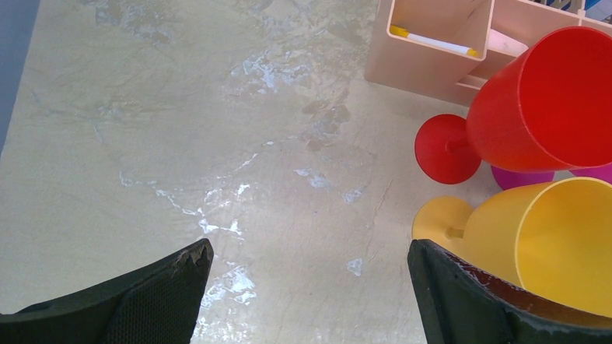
In a per-half count of items, which half's total, right or left, does the yellow cup located at (x=555, y=235) add to? -> Right
If a crop mistakenly cut the yellow cup located at (x=555, y=235) out of the photo, which half was removed, left or right? -> Right
